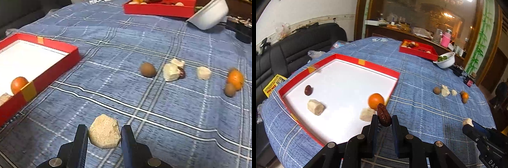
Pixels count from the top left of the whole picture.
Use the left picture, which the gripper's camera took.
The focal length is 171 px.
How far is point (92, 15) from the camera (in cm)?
54.3
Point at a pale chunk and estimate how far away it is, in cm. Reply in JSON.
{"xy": [105, 135], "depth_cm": 11.2}
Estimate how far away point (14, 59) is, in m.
0.368
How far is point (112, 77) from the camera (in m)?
0.280
